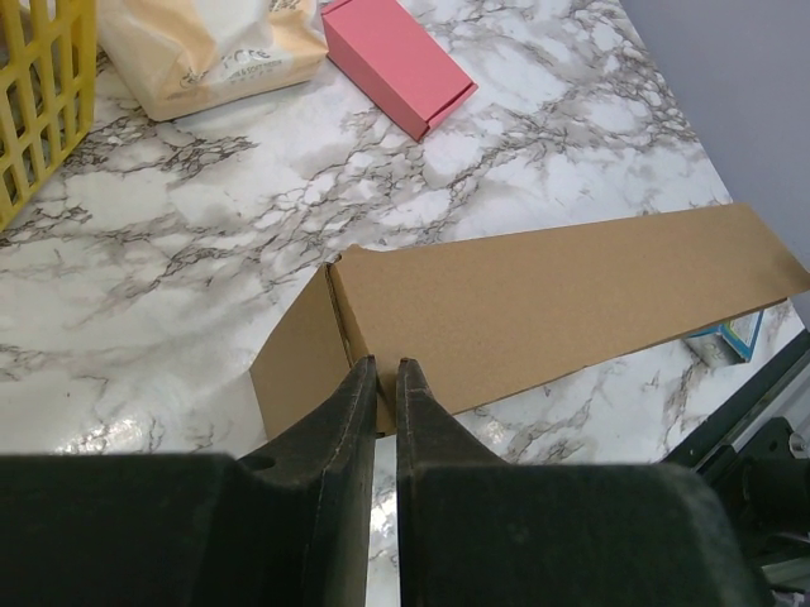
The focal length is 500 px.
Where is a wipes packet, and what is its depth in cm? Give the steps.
Location: (190, 56)
Opposite edges: (112, 60), (322, 60)
Size in pixels = 322 − 112 = 210 px
True size ≈ 13.9 cm
Distance from the camera = focal length × true size / size in pixels = 500 × 13.9 / 210 = 33.1 cm
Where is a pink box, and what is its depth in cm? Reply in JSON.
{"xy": [381, 47], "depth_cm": 41.2}
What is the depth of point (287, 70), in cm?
35.8
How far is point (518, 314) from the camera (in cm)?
18.5
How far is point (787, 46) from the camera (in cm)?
56.8
